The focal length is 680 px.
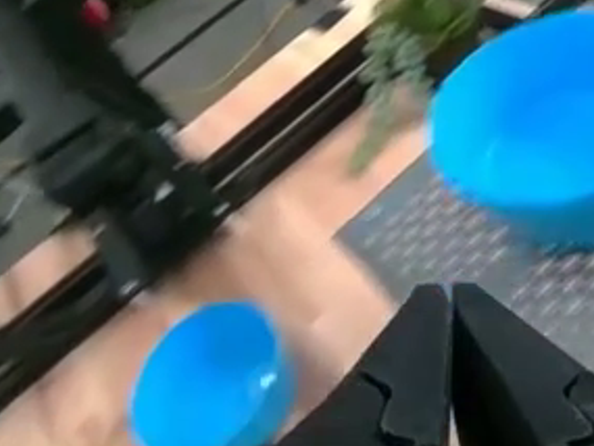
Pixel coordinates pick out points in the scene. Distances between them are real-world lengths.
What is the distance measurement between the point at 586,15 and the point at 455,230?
125mm

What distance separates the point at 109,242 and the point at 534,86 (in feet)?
1.512

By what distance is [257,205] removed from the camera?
0.658m

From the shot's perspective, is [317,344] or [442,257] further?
[317,344]

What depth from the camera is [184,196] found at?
63.5cm

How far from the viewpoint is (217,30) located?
3.096 meters

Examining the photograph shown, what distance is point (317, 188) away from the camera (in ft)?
2.069

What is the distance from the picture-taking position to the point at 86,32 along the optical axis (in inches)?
39.27

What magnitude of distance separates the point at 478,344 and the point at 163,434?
45.7cm

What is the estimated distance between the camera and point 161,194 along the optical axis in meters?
0.626

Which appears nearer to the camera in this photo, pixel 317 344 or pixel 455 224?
pixel 455 224

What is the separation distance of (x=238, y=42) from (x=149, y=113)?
6.415ft

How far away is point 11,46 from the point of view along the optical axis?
0.650 meters

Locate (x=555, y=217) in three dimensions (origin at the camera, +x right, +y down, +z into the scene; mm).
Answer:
(108, -2, 271)

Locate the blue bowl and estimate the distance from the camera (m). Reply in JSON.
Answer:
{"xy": [565, 121], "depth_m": 0.331}

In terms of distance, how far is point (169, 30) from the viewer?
327.2cm

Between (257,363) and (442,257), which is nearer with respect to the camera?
(442,257)

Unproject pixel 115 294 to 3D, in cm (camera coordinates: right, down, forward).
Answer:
(-16.1, 6.4, 64.3)
